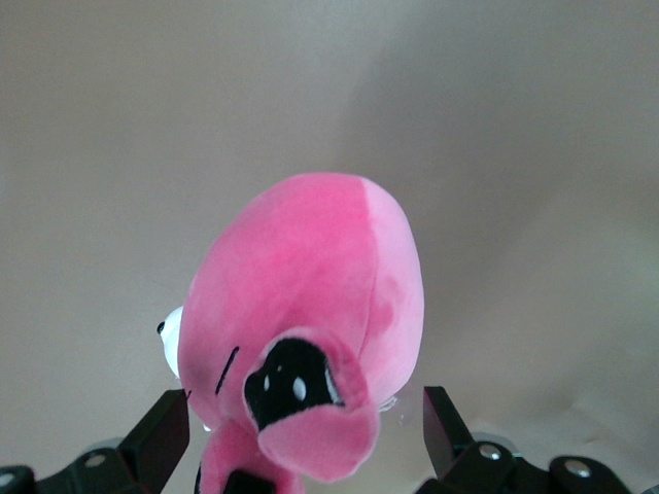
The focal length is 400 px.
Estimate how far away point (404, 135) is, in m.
0.486
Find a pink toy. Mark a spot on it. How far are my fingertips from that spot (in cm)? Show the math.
Where the fingertips would meet: pixel (305, 393), depth ≈ 16.4 cm
Pink toy: pixel (303, 319), depth ≈ 16.7 cm
Forward = object depth - fingertip depth = 16.7 - 16.4 = 0.3 cm
Right of the fingertips ≈ -0.1 cm
Down from the fingertips ≈ -3.0 cm
Straight-line distance = √(forward² + right² + down²) = √(0.3² + (-0.1)² + (-3.0)²) = 3.0 cm
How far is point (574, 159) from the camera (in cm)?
49.5
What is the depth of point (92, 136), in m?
0.486
